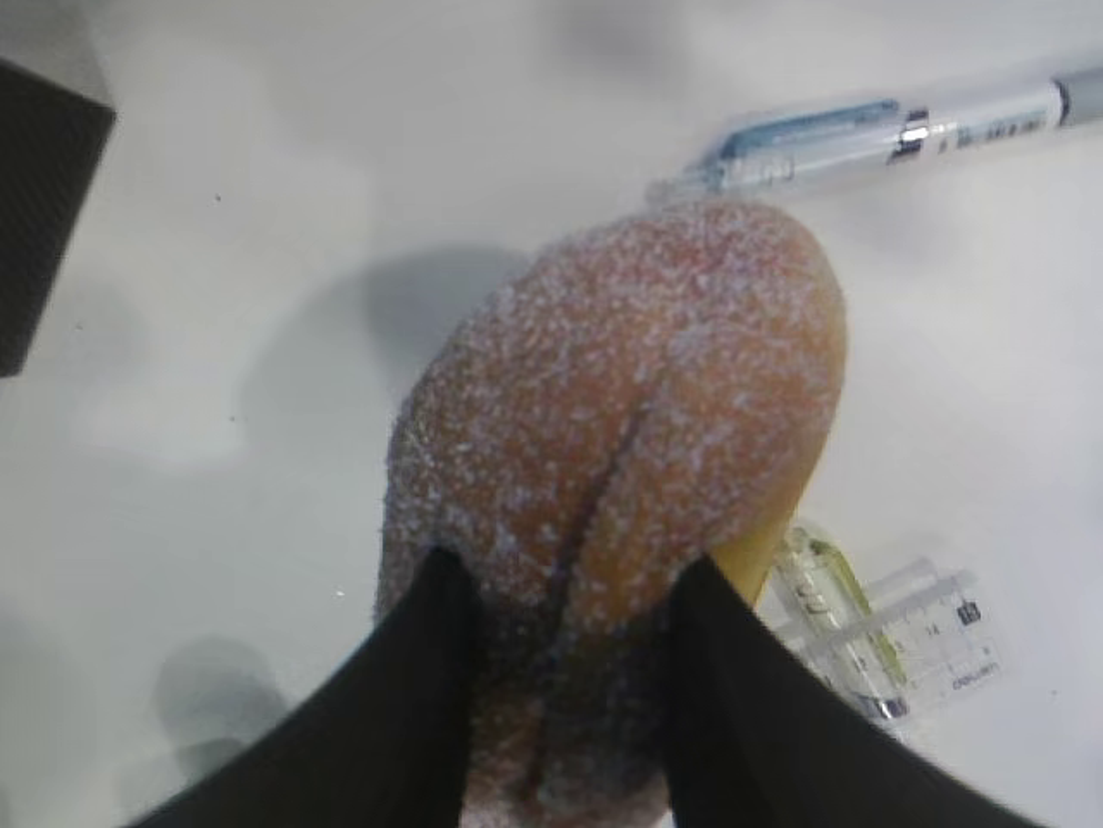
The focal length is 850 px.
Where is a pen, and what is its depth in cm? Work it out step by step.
Location: (883, 133)
Edge pixels: (869, 102), (882, 168)
Span in the image = √((882 − 869)² + (168 − 102)²) = 67 px
Physical span ≈ 1.6 cm
Distance = focal length × physical span ÷ span in the image = 850 × 1.6 ÷ 67 = 20.3 cm
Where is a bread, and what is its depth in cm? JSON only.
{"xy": [623, 421], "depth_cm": 9.9}
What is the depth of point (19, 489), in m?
0.22
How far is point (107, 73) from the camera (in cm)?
20.7
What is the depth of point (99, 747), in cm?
22.6
